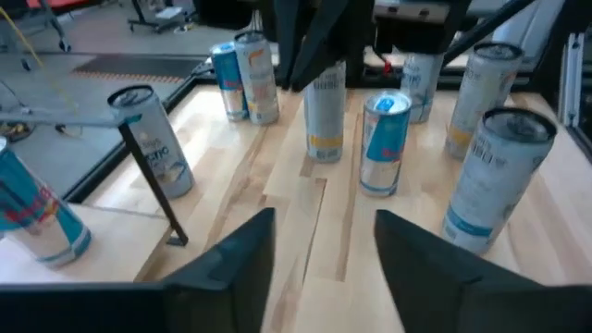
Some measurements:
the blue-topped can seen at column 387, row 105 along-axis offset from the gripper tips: 24.0 cm
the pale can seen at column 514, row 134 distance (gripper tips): 21.6 cm
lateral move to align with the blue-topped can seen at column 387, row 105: Right: 8.7 cm
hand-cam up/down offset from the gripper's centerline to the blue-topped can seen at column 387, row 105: Up: 0.8 cm
